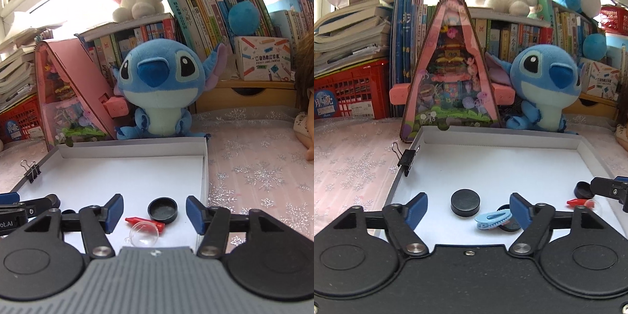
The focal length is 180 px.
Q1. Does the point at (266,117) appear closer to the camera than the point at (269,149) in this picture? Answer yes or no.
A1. no

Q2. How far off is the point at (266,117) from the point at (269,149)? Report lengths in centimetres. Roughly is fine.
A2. 10

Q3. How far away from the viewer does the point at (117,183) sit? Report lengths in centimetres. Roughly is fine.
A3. 27

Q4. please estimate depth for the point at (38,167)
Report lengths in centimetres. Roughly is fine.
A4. 30

